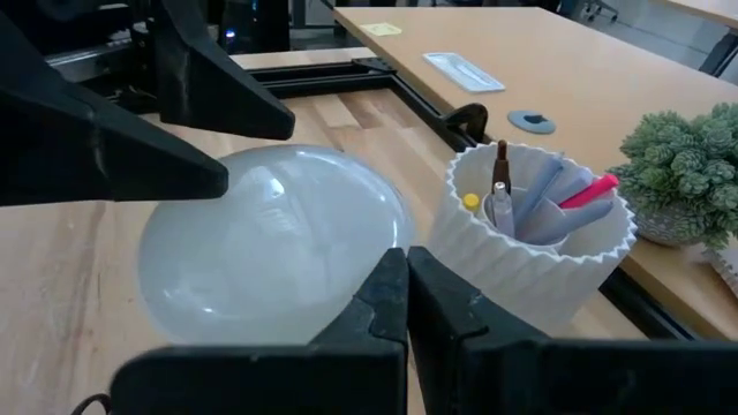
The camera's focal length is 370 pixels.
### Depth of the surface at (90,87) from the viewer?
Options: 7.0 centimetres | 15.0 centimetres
15.0 centimetres

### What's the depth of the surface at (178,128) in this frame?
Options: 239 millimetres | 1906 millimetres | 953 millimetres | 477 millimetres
477 millimetres

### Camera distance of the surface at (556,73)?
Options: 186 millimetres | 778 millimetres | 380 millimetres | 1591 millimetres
778 millimetres

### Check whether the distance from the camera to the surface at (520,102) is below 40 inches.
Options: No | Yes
Yes

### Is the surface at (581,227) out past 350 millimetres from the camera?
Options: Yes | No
No

